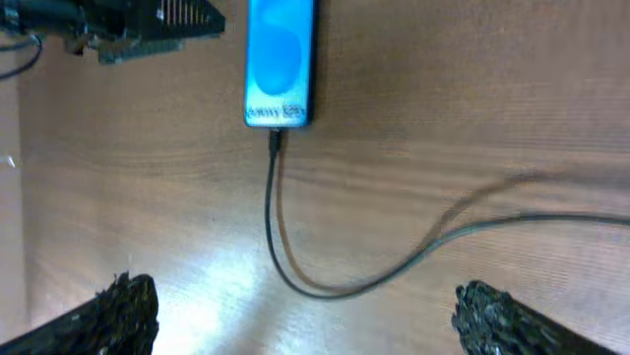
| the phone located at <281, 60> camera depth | 277 millimetres |
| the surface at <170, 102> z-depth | 385 millimetres |
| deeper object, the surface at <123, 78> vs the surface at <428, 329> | the surface at <123, 78> |
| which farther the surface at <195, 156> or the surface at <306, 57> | the surface at <195, 156> |
